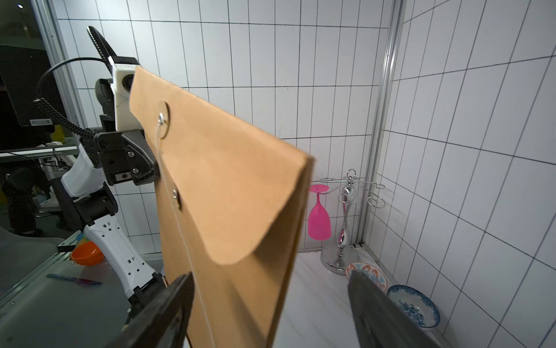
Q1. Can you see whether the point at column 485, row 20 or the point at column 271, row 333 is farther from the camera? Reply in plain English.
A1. The point at column 485, row 20, by depth.

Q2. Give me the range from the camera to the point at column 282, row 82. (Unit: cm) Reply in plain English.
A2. Approximately 66.2 centimetres.

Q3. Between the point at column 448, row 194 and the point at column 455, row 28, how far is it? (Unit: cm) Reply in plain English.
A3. My estimate is 37.7 centimetres.

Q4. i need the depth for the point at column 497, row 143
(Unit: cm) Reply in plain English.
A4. 39.7 centimetres or so.

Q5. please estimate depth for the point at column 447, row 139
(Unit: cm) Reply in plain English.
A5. 49.6 centimetres, roughly.

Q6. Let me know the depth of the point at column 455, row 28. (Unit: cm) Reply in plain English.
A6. 46.8 centimetres.

